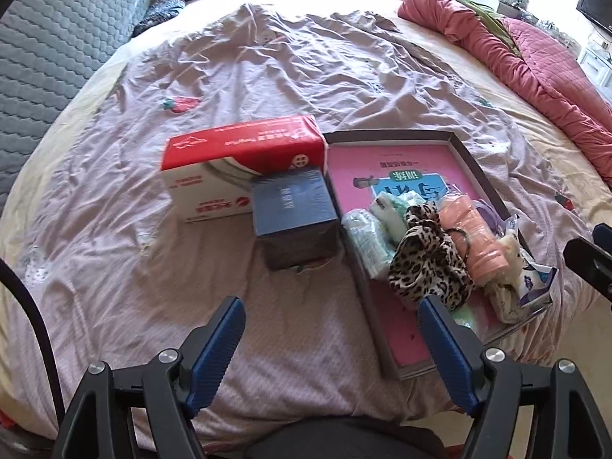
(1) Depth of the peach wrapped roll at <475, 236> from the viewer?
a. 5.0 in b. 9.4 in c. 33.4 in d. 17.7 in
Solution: b. 9.4 in
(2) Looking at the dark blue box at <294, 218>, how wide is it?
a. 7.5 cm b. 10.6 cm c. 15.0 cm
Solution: a. 7.5 cm
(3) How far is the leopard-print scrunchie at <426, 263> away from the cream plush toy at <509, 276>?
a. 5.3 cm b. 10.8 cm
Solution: b. 10.8 cm
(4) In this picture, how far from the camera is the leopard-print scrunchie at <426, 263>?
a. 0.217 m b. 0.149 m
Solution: a. 0.217 m
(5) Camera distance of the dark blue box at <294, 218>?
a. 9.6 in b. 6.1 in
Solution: a. 9.6 in
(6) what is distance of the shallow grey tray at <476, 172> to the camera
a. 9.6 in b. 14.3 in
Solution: b. 14.3 in
